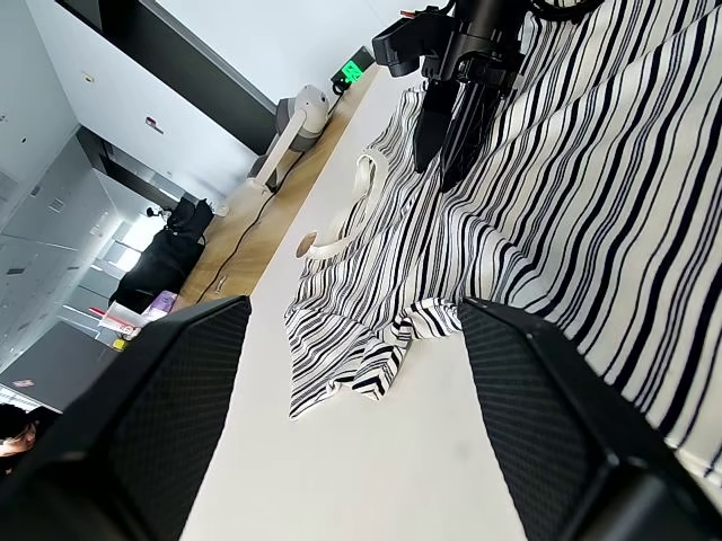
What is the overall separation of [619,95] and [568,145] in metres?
0.04

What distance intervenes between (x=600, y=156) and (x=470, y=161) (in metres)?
0.09

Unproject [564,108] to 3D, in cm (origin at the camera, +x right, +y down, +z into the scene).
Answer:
(12.9, -11.5, 21.8)

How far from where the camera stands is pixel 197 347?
73 millimetres

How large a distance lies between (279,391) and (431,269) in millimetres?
184

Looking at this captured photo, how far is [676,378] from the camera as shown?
0.12 metres

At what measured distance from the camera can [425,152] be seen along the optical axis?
31.0 centimetres

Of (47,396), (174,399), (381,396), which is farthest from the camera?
(47,396)

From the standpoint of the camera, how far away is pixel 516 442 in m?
0.07

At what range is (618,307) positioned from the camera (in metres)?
0.14

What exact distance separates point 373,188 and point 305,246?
0.14m

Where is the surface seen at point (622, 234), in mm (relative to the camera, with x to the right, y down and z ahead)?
(115, -24, 152)

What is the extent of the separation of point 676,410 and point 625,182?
4.25 inches

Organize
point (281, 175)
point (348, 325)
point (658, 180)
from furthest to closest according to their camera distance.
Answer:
point (281, 175) > point (348, 325) > point (658, 180)

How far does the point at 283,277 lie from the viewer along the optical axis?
1.537 feet

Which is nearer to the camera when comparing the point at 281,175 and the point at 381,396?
the point at 381,396

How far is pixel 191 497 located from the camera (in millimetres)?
71

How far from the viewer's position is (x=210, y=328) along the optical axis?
3.09 inches

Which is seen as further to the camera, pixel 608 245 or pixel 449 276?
pixel 449 276

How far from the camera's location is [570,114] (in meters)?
0.21

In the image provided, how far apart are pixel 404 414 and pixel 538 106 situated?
22.8 cm

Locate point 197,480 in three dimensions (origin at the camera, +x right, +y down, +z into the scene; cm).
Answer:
(-3.5, 4.1, 7.4)

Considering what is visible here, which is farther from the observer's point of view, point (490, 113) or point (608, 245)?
point (490, 113)
